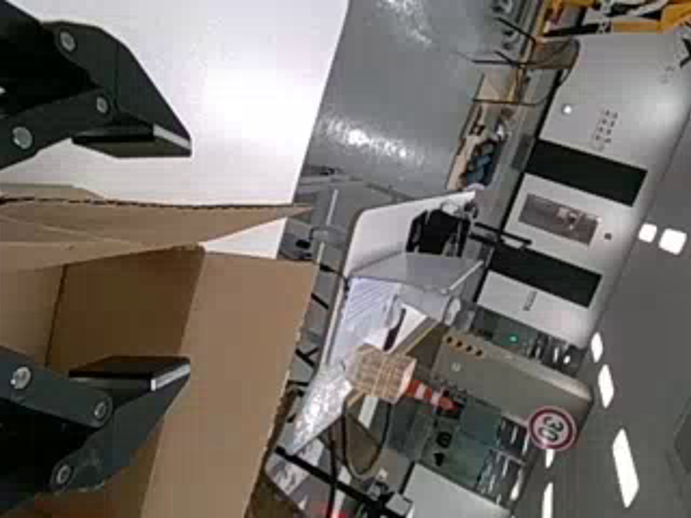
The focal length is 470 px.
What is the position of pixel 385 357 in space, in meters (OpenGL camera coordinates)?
(0.114, -0.277, -1.311)

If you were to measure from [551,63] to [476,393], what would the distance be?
19.639ft

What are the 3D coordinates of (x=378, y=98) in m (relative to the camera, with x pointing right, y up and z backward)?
(0.191, 0.902, -2.604)

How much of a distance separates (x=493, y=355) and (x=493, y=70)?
5301 mm

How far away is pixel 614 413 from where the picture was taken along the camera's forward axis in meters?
5.898

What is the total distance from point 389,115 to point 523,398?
6.653 m

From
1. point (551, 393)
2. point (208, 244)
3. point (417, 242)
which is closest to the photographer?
point (208, 244)

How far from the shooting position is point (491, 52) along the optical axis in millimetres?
4098

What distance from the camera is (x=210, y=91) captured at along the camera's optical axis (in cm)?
38.4

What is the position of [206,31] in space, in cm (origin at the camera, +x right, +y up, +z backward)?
(-10.4, 17.1, -35.9)

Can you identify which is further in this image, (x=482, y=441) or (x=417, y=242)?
(x=482, y=441)

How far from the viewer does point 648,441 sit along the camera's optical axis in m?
4.366

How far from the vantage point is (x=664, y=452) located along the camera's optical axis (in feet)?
12.986

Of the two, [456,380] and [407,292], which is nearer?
[407,292]

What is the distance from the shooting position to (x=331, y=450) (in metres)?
1.833

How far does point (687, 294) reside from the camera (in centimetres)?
502.8

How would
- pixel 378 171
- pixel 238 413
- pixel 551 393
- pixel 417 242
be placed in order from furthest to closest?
1. pixel 551 393
2. pixel 378 171
3. pixel 417 242
4. pixel 238 413

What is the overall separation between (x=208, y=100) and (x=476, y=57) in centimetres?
389.6

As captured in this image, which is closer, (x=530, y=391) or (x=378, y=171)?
(x=378, y=171)

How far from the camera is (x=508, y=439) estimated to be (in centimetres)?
952.6

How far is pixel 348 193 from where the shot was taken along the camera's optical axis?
8.109ft

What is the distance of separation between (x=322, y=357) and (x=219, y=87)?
0.814 metres

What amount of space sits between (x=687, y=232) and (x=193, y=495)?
738.0 cm
